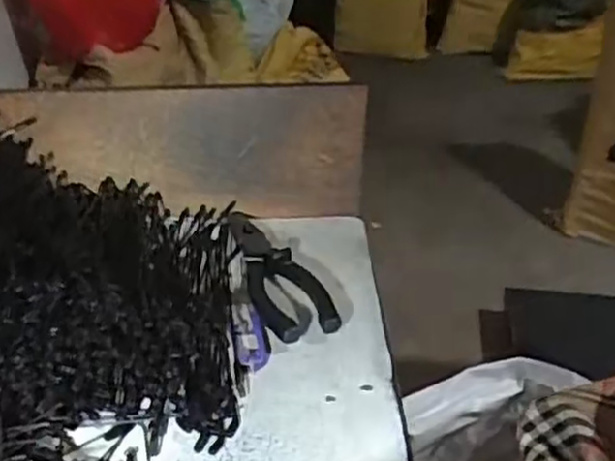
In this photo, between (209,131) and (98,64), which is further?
(98,64)

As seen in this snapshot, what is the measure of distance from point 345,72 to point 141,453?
6.880ft

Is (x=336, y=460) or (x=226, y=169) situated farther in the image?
(x=226, y=169)

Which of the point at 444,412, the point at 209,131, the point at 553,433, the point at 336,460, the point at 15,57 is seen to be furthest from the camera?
the point at 15,57

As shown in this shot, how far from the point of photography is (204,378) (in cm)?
42.7

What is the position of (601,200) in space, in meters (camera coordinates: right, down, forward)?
(0.759, -0.074, 1.940)

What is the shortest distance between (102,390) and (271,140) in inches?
10.55

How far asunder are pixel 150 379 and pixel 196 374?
0.03 meters

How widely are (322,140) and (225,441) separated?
0.906 feet

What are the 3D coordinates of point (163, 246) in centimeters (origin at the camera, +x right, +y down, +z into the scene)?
(-11.2, 1.3, 56.6)

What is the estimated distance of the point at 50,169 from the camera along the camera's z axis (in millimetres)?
602

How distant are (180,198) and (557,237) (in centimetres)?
183.5

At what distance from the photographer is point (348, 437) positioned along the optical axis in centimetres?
40.9

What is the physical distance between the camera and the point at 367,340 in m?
0.48

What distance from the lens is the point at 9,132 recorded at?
57.2cm

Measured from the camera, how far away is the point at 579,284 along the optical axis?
2.07 meters

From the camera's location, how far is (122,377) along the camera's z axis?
0.40 m

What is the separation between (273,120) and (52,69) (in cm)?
123.0

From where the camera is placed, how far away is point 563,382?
33.41 inches

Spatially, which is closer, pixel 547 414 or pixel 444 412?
pixel 547 414

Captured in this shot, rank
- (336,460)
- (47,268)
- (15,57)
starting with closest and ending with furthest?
(336,460), (47,268), (15,57)

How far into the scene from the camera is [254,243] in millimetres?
571

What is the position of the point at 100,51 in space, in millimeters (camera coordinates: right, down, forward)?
(-448, -384, 1611)
